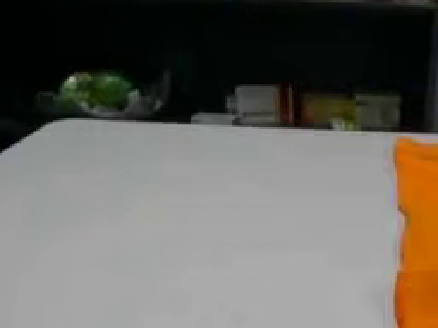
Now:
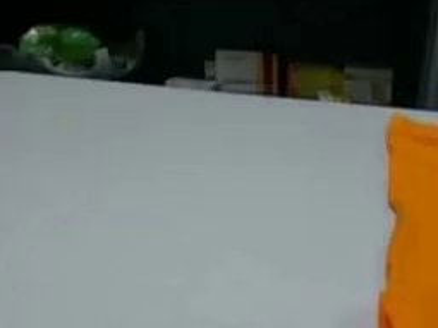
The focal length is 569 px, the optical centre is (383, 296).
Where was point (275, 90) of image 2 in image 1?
[291, 119]
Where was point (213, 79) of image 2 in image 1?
[235, 113]
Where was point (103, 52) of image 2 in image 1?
[135, 94]
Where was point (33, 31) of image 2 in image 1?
[72, 79]
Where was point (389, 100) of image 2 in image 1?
[397, 123]
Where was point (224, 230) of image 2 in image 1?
[264, 236]
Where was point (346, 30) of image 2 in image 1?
[354, 61]
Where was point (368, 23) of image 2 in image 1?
[375, 53]
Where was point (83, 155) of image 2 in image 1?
[146, 183]
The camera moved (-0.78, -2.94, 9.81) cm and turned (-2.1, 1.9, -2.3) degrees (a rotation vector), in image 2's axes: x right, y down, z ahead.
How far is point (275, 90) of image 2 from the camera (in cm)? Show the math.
Same point in image 1: (291, 119)
Lens distortion: small
With the camera's turn undone = (291, 119) rotated by (2.1, -1.9, 2.3) degrees = (278, 91)
Parallax in x = 278 - 275 = 3 px, too small to triangulate
Estimated depth ≈ 167.4 cm
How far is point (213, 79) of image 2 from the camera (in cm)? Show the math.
Same point in image 1: (235, 113)
Lens distortion: small
With the camera's turn undone = (235, 113) rotated by (2.1, -1.9, 2.3) degrees = (221, 82)
Parallax in x = 221 - 213 = 8 px, too small to triangulate
Estimated depth ≈ 163.2 cm
